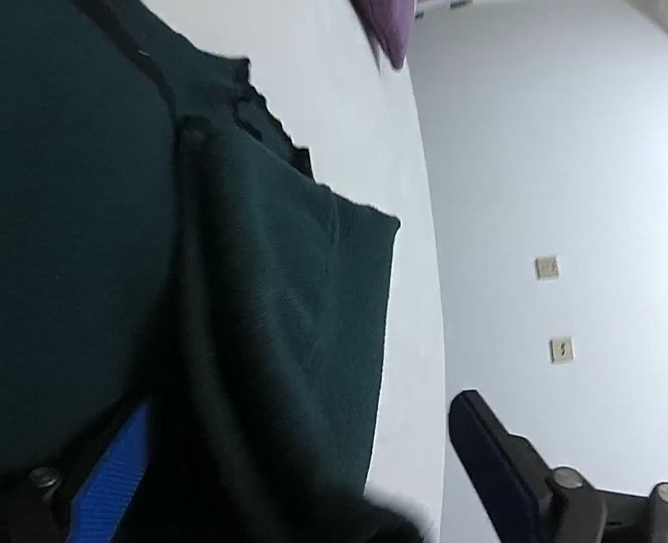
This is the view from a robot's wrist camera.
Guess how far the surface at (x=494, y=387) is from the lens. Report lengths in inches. about 54.6 inches
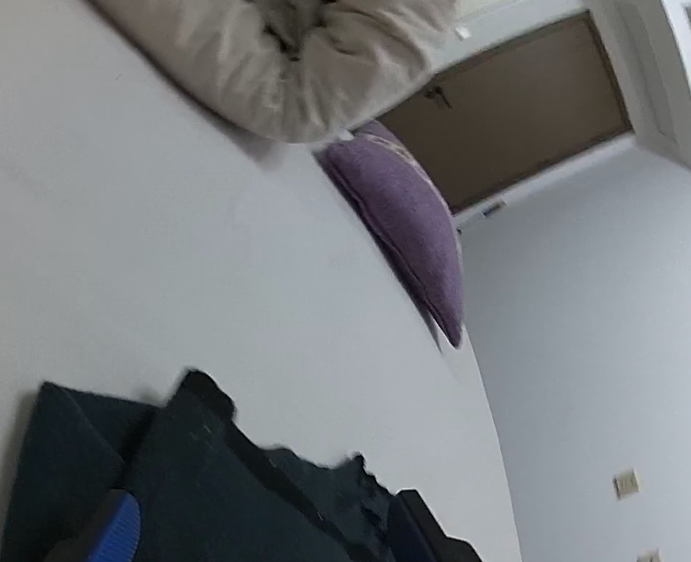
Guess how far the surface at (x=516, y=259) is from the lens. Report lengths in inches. about 98.4 inches
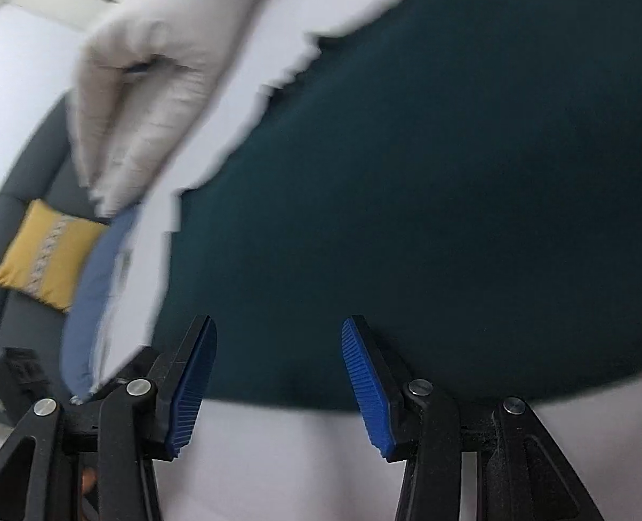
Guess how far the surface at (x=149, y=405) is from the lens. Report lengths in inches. about 2.7 inches
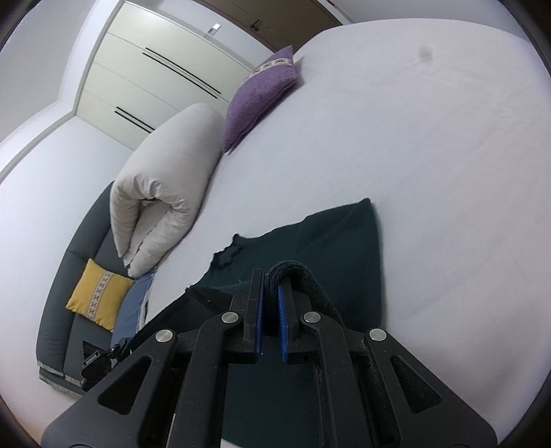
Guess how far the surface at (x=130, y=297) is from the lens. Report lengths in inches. about 39.7 inches
